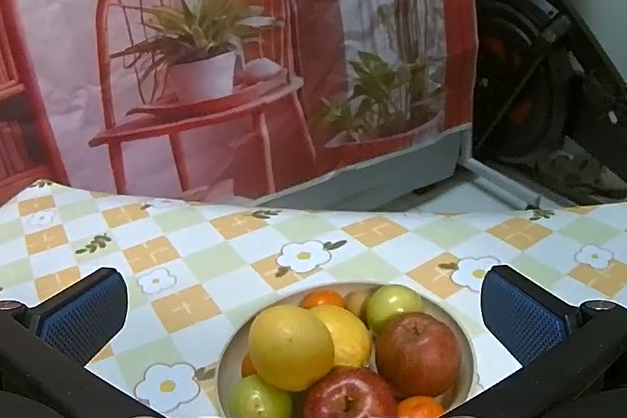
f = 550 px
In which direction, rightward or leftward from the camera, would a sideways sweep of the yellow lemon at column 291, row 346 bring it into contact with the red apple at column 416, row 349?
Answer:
rightward
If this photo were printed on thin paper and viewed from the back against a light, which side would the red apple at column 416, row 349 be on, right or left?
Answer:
left
